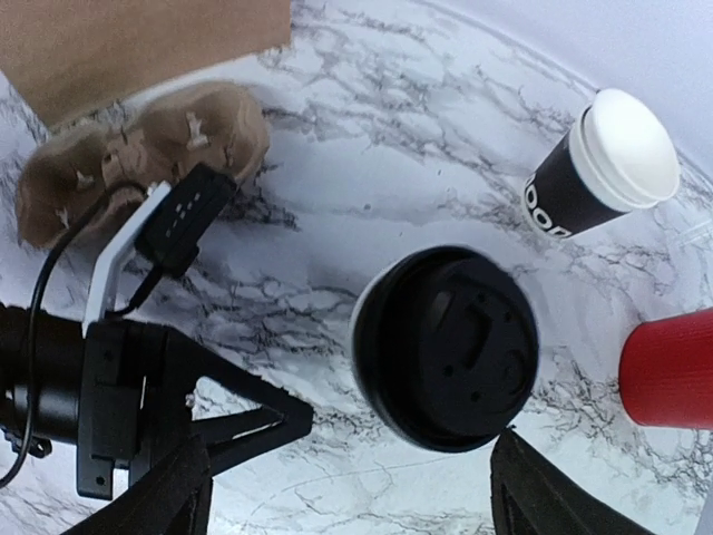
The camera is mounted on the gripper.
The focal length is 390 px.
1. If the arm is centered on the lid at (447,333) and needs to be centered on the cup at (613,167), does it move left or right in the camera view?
right
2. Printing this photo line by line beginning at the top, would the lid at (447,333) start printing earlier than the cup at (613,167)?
no
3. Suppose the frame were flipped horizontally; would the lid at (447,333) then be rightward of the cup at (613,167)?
yes
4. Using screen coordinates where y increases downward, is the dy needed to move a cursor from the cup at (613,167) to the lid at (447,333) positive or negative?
positive
